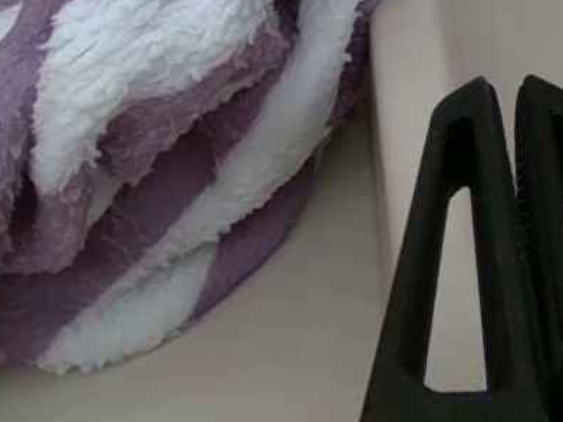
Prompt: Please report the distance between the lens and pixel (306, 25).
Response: Estimated at 181 mm.

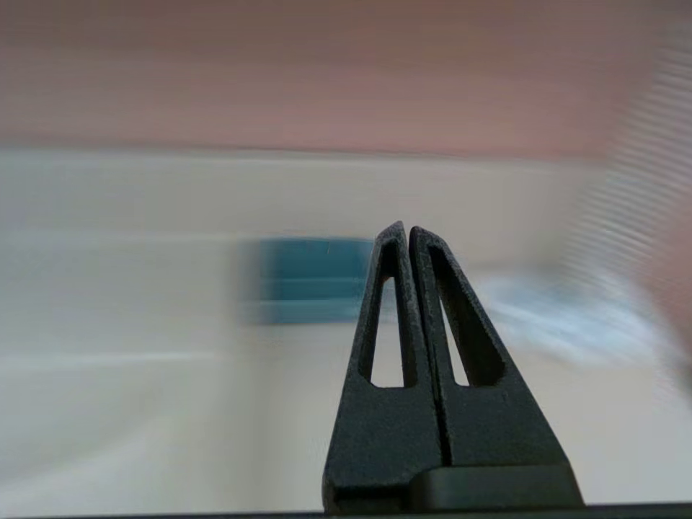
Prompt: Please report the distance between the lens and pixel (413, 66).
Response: Estimated at 330 mm.

